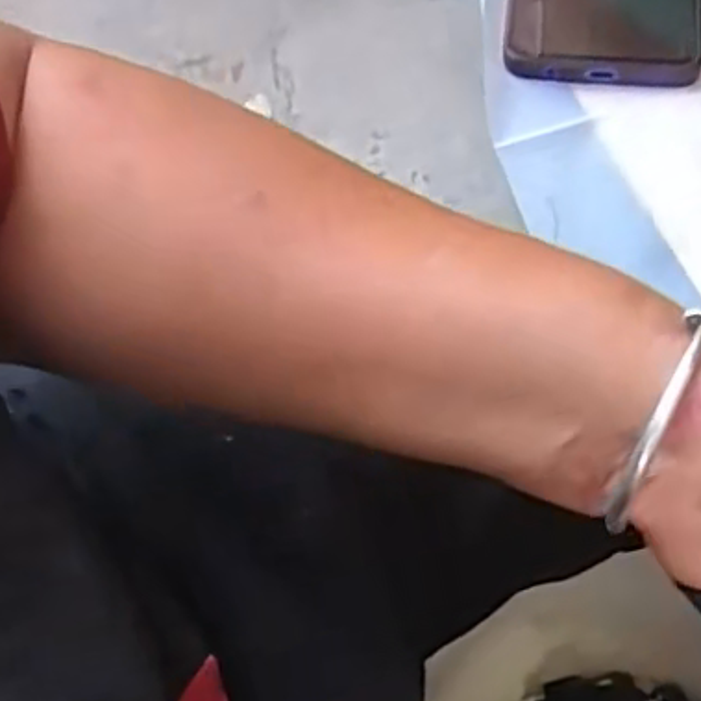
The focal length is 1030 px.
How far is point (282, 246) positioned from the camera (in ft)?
0.859

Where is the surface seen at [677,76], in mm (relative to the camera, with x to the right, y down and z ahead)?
(126, -106, 385)

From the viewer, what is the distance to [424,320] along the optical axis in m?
0.252

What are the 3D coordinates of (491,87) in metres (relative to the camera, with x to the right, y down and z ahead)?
(0.055, -0.102, 0.395)

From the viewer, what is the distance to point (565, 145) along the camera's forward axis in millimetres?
374

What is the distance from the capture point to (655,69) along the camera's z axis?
38.5 cm

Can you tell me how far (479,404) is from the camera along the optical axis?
0.253m

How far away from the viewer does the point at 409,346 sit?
255mm

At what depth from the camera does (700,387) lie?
22.3cm

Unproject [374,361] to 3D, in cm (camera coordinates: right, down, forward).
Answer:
(0.7, 0.3, 26.1)

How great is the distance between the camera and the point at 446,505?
1.295ft

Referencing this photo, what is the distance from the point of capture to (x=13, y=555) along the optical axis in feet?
0.701

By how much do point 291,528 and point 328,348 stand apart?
129 millimetres

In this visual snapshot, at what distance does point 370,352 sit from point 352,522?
139 mm
